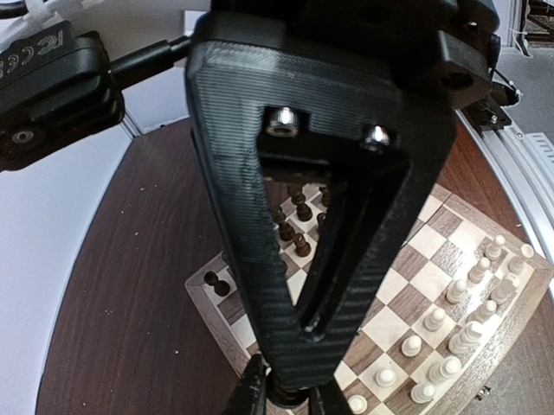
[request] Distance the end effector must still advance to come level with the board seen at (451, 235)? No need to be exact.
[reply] Roughly 0.16 m ahead of the tips.
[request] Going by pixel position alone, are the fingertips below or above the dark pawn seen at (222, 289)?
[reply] The fingertips appear below the dark pawn seen at (222, 289) in the image.
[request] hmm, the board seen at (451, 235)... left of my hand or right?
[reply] Should be right.
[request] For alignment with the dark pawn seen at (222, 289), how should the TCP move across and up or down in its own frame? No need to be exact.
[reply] The gripper should go 0.07 m left and 0.10 m down.
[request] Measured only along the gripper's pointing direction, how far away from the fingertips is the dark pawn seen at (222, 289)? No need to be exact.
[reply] About 0.17 m, forward only.
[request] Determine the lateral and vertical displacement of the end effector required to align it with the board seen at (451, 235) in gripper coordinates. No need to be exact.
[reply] The in-plane displacement from the gripper axis to the board seen at (451, 235) amounts to 0.16 m right and 0.04 m down.
